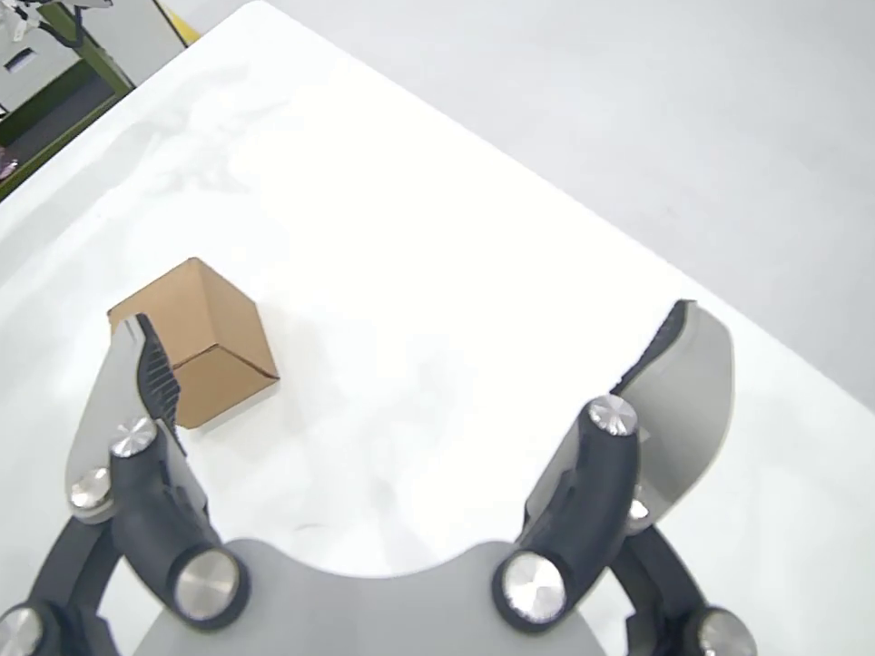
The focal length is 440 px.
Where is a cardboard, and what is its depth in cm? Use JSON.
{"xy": [210, 329], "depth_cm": 28.2}
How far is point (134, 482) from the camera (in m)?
0.07
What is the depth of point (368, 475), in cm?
28.8
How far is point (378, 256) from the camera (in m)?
0.37
